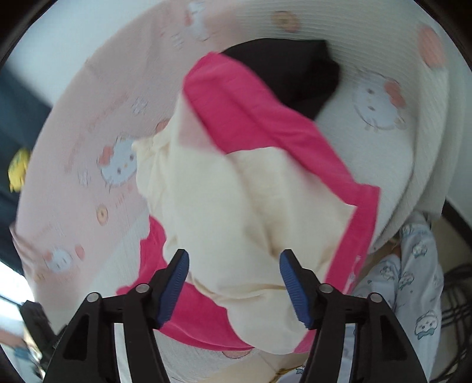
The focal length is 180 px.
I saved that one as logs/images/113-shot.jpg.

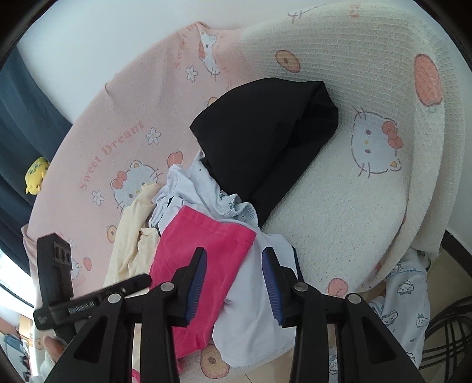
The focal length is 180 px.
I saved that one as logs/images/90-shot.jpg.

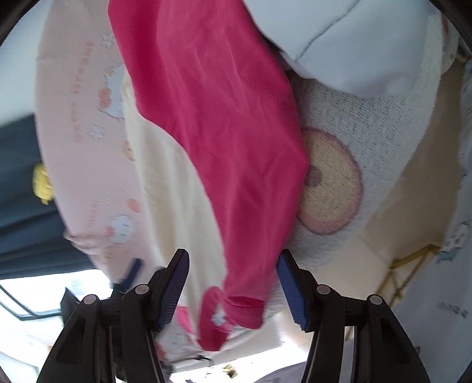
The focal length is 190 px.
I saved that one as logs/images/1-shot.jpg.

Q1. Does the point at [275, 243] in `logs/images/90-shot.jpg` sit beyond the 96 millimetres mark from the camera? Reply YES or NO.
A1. YES

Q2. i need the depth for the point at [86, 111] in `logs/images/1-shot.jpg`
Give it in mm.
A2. Roughly 396 millimetres.

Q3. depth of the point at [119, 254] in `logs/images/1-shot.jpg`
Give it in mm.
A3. Close to 686 millimetres.

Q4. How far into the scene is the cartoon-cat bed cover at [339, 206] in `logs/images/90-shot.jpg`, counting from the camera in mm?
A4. 215 millimetres or so.

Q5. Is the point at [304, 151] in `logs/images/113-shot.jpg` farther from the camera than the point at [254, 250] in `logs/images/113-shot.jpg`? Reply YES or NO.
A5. YES

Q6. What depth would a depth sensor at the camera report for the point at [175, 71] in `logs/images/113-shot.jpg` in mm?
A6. About 411 millimetres.

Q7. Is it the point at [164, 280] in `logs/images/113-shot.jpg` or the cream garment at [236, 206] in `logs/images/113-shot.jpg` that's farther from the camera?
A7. The more distant is the cream garment at [236, 206] in `logs/images/113-shot.jpg`.

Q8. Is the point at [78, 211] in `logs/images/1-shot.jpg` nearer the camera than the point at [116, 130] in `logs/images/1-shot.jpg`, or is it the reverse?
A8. Closer: the point at [116, 130] in `logs/images/1-shot.jpg`

